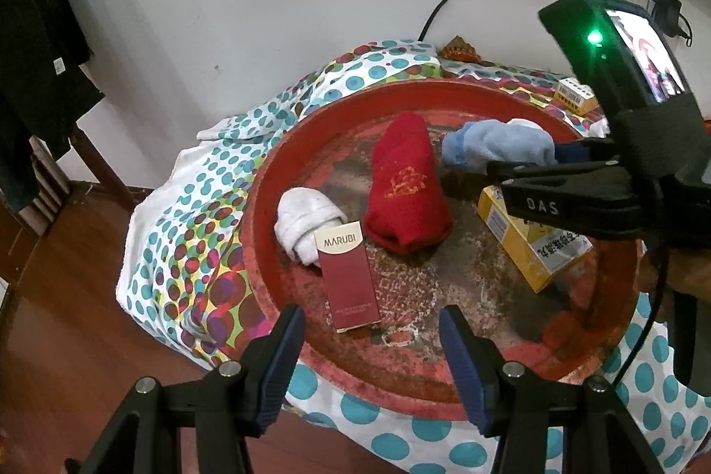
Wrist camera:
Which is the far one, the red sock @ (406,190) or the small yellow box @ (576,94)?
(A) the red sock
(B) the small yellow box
B
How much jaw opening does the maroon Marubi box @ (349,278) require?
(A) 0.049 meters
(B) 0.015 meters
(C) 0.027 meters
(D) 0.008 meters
C
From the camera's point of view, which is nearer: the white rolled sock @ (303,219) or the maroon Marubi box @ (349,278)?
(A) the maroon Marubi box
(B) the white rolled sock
A
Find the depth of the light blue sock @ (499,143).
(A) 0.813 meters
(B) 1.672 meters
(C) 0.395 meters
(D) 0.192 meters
D
